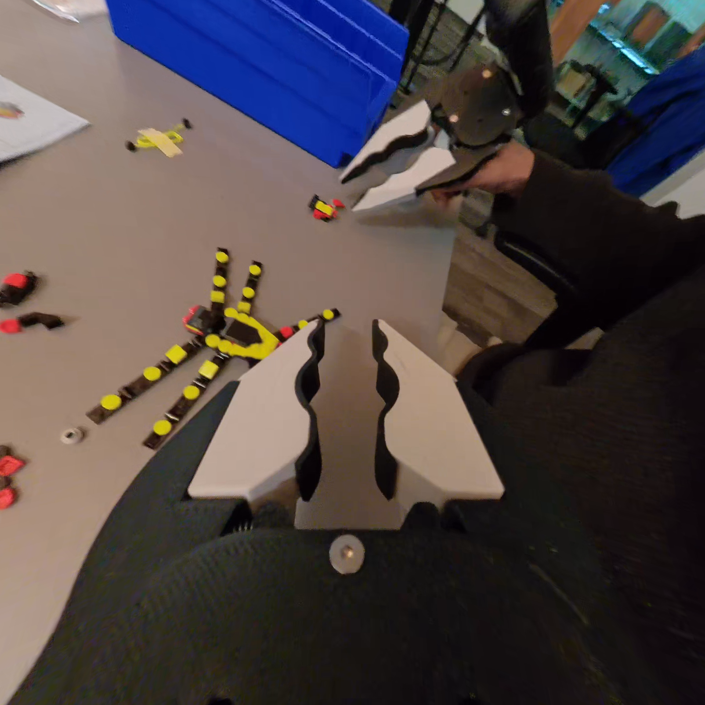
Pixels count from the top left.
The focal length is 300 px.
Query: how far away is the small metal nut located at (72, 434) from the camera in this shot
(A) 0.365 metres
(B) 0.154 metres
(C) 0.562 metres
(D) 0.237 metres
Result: B
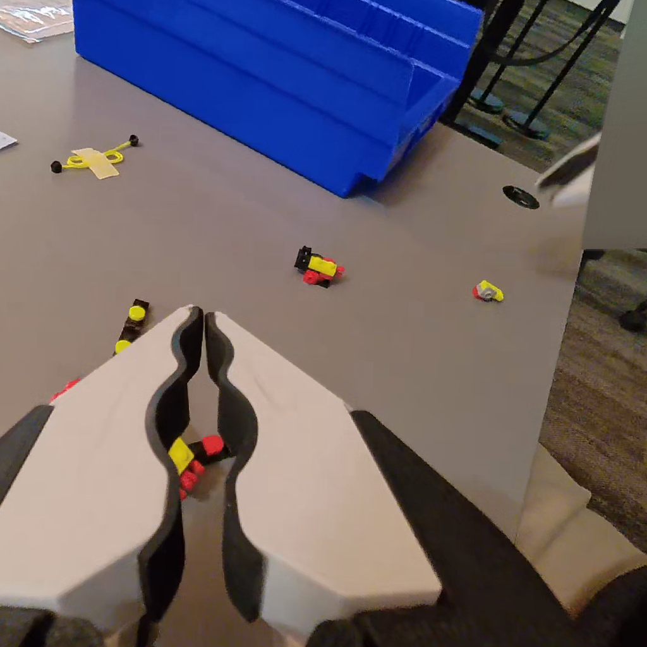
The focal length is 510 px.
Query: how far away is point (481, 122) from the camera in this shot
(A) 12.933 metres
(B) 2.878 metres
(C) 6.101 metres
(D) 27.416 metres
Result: B
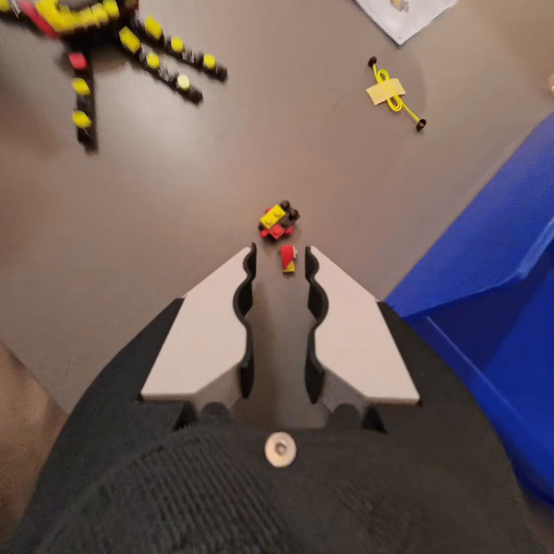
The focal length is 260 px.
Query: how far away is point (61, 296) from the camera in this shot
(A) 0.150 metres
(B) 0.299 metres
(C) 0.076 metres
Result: A
